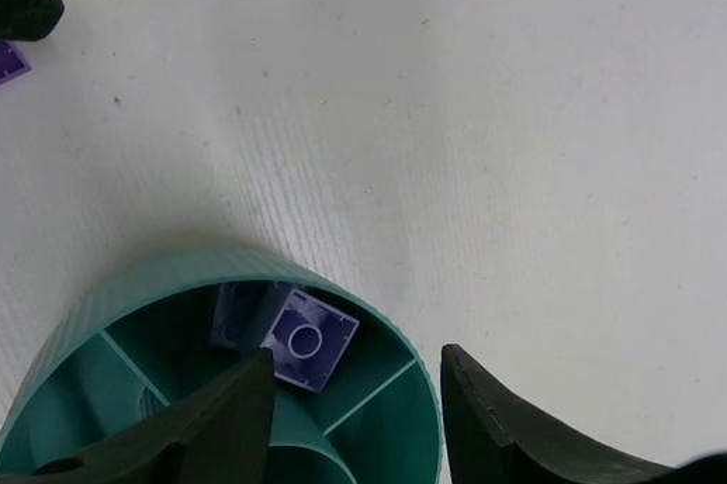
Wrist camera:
**Question:** Would you say the dish at pixel (397, 415) is less than 0.06m from the gripper's fingertips?
A) No B) Yes
**Answer:** A

